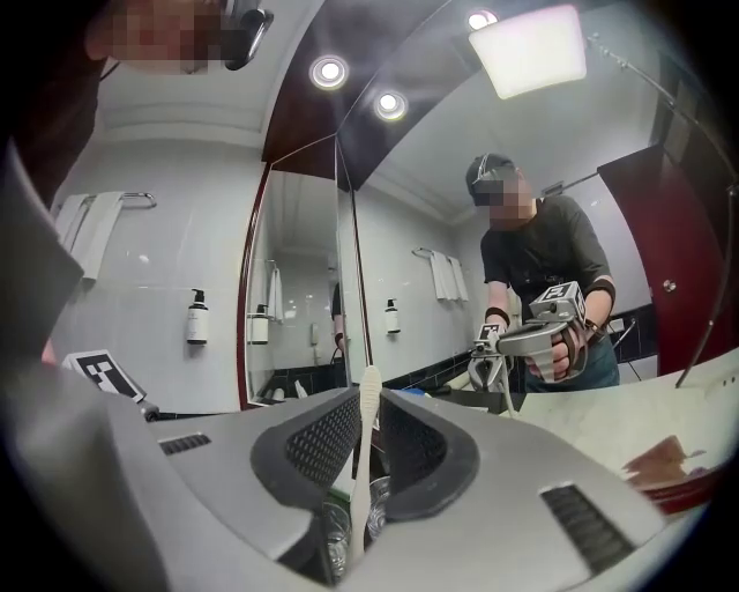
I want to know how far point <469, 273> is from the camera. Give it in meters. 1.511 m
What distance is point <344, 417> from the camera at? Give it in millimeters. 91 mm
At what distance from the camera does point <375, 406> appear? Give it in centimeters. 10.6 cm
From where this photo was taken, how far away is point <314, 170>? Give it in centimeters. 74.0 cm
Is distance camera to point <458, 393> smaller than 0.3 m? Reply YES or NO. NO
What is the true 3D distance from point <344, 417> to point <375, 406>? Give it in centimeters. 2.4 cm
